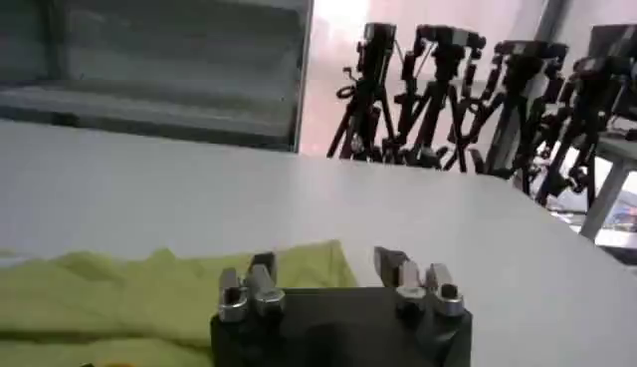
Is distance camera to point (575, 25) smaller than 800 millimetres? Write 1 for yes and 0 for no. 0
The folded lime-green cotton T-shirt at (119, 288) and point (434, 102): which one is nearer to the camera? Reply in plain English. Of point (434, 102) and the folded lime-green cotton T-shirt at (119, 288), the one nearer the lens is the folded lime-green cotton T-shirt at (119, 288).
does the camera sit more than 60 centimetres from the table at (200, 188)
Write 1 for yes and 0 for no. 0
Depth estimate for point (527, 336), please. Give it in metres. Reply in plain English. The z-distance from the camera to point (527, 336) is 0.261 metres.
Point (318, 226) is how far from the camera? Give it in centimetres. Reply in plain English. The range from the camera to point (318, 226) is 37.5 centimetres.
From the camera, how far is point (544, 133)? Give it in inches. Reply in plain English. Seen from the camera, point (544, 133) lies at a depth of 46.7 inches.
